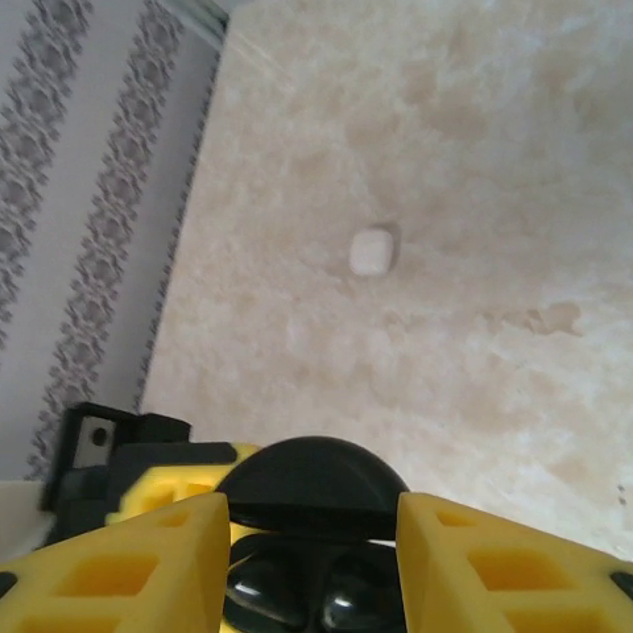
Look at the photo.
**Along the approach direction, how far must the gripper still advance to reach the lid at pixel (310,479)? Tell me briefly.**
The gripper's remaining advance to be level with the lid at pixel (310,479) is 0.9cm.

